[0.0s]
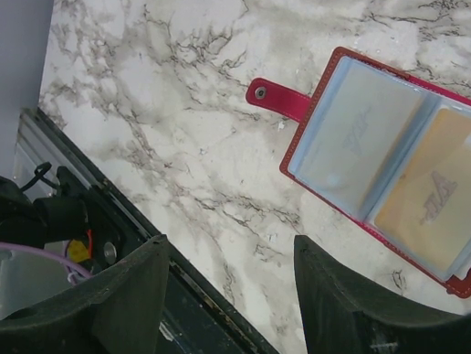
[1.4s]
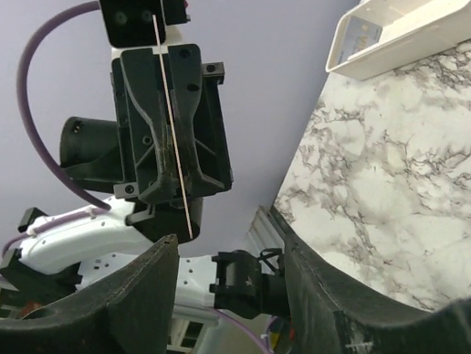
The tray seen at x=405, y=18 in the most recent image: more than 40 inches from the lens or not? no
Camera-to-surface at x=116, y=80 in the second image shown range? about 9.6 inches
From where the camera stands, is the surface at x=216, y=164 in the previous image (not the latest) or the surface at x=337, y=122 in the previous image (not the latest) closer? the surface at x=337, y=122 in the previous image (not the latest)
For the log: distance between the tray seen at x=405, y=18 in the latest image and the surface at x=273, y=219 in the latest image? about 17.0 inches
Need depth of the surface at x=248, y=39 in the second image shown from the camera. about 28.4 inches
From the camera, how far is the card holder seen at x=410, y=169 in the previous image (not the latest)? about 8.8 inches
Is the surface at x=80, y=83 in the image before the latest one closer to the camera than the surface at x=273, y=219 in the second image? yes
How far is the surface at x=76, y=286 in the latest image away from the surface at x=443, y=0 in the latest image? about 23.9 inches
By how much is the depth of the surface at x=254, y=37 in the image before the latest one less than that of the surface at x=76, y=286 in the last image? 6.3 inches
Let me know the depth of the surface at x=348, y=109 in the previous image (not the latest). about 9.8 inches
